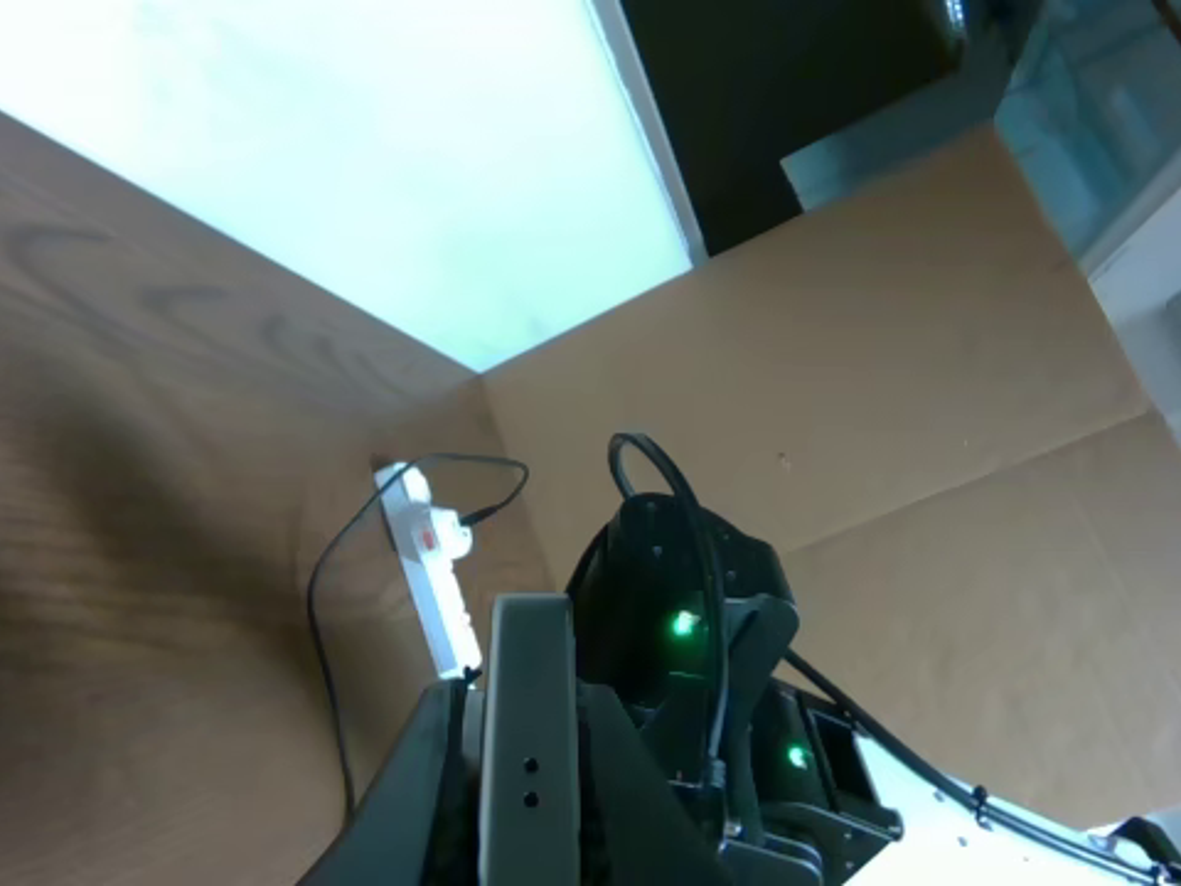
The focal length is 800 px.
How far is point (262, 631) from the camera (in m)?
0.533
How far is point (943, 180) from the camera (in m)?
1.042
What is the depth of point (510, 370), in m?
1.231
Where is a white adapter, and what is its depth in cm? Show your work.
Pixel: (429, 532)
Edge pixels: (409, 467), (474, 666)
Size in pixels = √((474 − 409)² + (666 − 467)²) = 209 px
Real size ≈ 20.1 cm
Distance from the camera = focal length × real size ÷ size in pixels = 800 × 20.1 ÷ 209 = 76.9 cm
